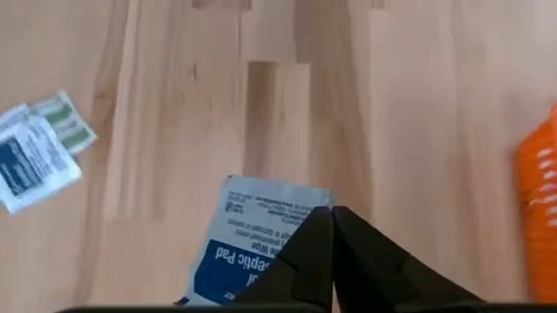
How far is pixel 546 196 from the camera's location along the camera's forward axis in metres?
0.227

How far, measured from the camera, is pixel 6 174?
25.1cm

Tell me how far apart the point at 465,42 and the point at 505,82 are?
0.139ft

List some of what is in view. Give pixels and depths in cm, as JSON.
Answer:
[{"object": "blue-and-white sachet", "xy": [250, 252], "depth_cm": 12.4}]

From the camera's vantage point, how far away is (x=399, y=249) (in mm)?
76

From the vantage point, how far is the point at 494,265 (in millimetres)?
252

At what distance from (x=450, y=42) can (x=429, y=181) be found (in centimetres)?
10.9

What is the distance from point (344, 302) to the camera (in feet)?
0.280

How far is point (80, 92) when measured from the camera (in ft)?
0.878

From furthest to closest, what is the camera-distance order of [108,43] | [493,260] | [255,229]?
[108,43]
[493,260]
[255,229]

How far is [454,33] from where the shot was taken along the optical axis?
285 mm

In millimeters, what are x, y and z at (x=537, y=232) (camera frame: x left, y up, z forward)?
(-167, -49, 238)

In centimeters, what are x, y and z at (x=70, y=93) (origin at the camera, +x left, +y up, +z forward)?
(14.1, 4.3, 26.7)

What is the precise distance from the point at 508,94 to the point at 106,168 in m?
0.290

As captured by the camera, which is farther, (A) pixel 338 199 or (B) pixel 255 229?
(A) pixel 338 199

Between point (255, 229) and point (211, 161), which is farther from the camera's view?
point (211, 161)

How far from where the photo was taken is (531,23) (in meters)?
0.289

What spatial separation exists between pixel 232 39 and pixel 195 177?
0.103 m
